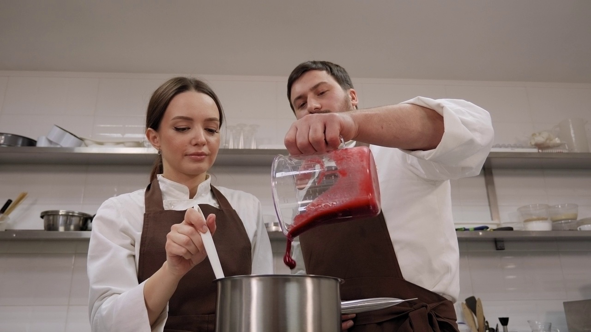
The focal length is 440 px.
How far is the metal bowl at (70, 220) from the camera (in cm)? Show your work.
Endpoints: (40, 217), (92, 218)
Real size ≈ 29.4 cm
Size in pixels = sqrt((92 - 40)^2 + (218 - 217)^2) = 52 px
Distance = focal length * real size / size in pixels = 440 * 29.4 / 52 = 248.8 cm
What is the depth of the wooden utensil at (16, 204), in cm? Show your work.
Endpoints: (26, 192), (3, 217)
Real size ≈ 20.5 cm
Size in pixels = sqrt((26 - 3)^2 + (217 - 192)^2) = 34 px
Distance = focal length * real size / size in pixels = 440 * 20.5 / 34 = 265.3 cm
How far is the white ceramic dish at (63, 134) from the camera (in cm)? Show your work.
Endpoints: (51, 128), (83, 145)
Real size ≈ 22.1 cm
Size in pixels = sqrt((83 - 51)^2 + (145 - 128)^2) = 36 px
Distance = focal length * real size / size in pixels = 440 * 22.1 / 36 = 270.1 cm
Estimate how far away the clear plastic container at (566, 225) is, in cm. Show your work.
Endpoints: (552, 225), (577, 224)
Real size ≈ 15.4 cm
Size in pixels = sqrt((577 - 552)^2 + (225 - 224)^2) = 25 px
Distance = focal length * real size / size in pixels = 440 * 15.4 / 25 = 271.0 cm
